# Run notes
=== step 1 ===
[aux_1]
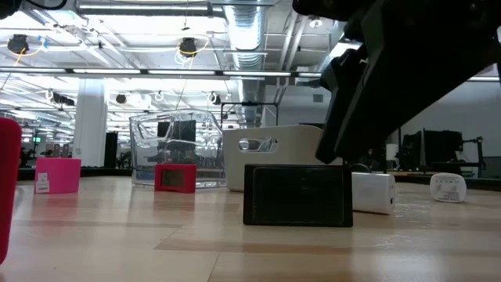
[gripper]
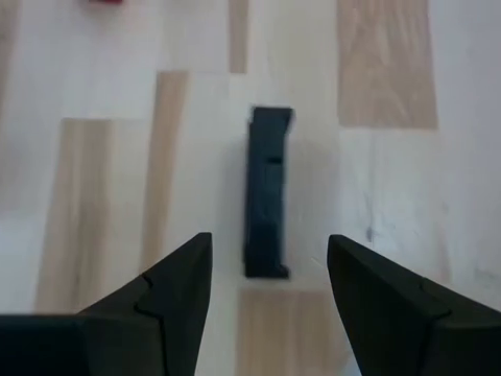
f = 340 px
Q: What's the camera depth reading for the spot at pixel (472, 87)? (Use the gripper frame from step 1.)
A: 16.4 cm
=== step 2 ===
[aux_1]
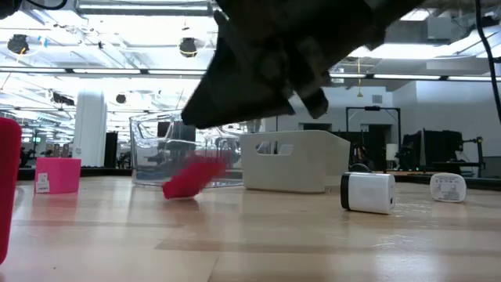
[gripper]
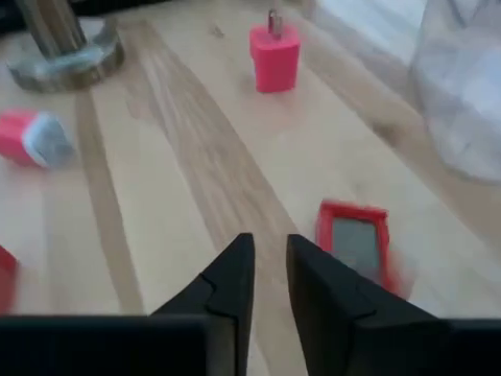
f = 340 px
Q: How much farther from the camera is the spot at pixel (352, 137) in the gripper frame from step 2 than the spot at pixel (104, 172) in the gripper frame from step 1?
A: 8.7 cm
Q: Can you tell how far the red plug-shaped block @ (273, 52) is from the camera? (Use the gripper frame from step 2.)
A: 24.9 cm
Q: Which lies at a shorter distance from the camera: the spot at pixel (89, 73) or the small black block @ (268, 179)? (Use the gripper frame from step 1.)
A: The small black block @ (268, 179)
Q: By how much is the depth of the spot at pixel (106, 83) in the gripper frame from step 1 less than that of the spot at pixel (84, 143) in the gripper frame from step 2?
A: 7.8 cm
